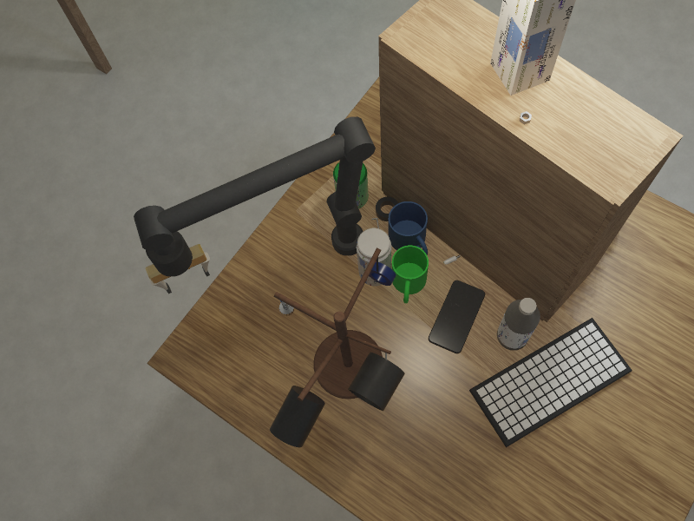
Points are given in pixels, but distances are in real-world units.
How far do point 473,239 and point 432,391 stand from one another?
1.049ft

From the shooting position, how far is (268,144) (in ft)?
8.468

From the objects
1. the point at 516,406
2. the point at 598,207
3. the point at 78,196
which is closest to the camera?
the point at 598,207

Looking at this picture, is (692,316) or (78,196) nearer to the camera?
(692,316)

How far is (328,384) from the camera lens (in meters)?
1.437

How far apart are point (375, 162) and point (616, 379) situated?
27.84 inches

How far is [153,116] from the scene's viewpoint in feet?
8.726

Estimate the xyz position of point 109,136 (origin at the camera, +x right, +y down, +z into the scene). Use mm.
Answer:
(-884, -461, 2634)

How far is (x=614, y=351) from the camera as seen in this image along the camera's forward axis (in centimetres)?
143.2

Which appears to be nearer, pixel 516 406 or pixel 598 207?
pixel 598 207

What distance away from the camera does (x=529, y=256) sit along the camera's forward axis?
1.315 metres

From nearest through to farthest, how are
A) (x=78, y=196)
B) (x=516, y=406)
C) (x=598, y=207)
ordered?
1. (x=598, y=207)
2. (x=516, y=406)
3. (x=78, y=196)

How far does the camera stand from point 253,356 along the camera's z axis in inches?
58.43

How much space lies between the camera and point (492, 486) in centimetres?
135.3

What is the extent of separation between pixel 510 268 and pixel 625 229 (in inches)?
12.94

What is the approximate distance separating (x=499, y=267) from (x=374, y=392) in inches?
15.62

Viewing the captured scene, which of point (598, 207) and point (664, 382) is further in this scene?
point (664, 382)

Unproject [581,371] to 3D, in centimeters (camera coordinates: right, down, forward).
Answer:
(47.0, 22.2, 141.6)

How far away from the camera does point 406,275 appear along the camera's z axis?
5.033 ft

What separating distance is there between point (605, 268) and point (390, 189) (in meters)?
0.494

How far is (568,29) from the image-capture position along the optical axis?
2716mm

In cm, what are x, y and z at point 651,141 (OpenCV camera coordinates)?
(45.2, -17.7, 105.0)

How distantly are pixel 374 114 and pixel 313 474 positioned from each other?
2.792 ft
